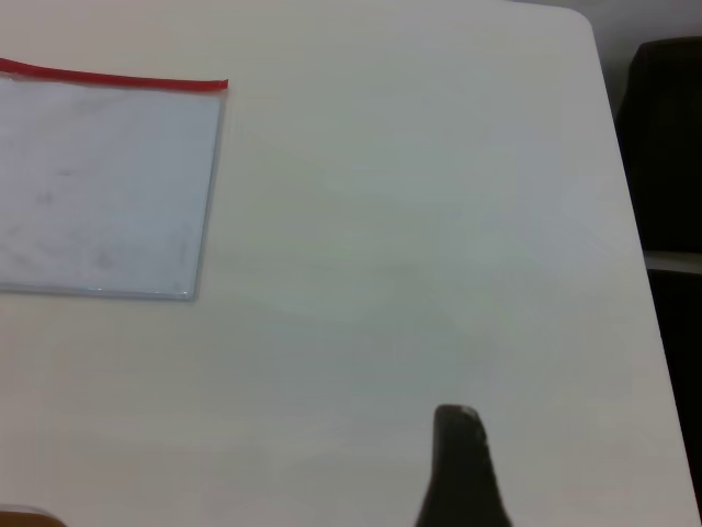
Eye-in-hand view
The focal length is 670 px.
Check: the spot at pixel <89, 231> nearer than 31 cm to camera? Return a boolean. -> False
